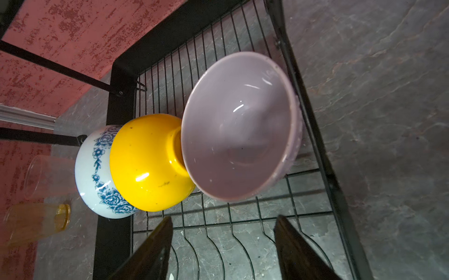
fingertip plane to the yellow bowl located at x=153, y=183: 52 mm.
required lateral move for the yellow bowl located at x=153, y=183: Left.
jaw tips to the dish rack located at x=223, y=243 forward along the gripper's axis: 61 mm.
pre-approach fingertip alignment for the dish rack located at x=223, y=243: 4 mm to the right / 119 mm down.
